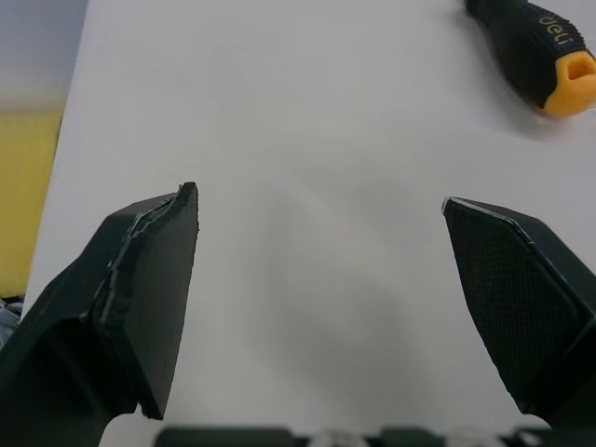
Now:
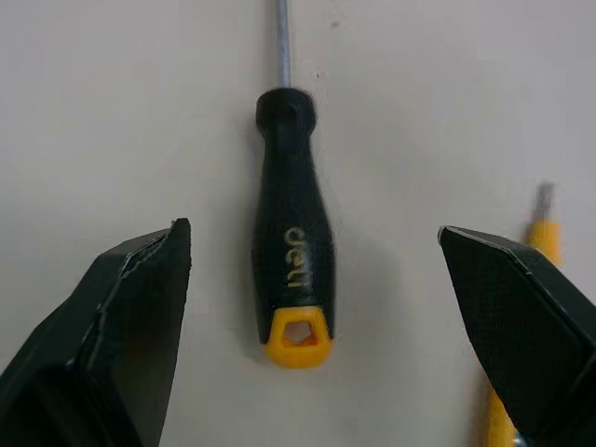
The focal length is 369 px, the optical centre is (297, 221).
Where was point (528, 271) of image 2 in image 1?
on the gripper
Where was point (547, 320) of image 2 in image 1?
on the gripper
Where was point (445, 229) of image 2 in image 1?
on the gripper
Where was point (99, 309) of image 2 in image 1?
on the gripper
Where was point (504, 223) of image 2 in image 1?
out of view
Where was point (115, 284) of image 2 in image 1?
on the gripper
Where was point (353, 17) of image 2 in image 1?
out of view
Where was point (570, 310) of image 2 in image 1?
on the gripper
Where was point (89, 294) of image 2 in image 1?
on the gripper
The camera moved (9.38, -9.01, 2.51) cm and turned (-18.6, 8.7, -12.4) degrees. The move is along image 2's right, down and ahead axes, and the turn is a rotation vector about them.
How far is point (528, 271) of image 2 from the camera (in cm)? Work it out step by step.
Same point in image 1: it moves with the camera, so can't triangulate
Depth by eye ~ 6.5 cm
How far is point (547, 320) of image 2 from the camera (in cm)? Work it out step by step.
Same point in image 1: it moves with the camera, so can't triangulate
Depth by eye ~ 6.0 cm
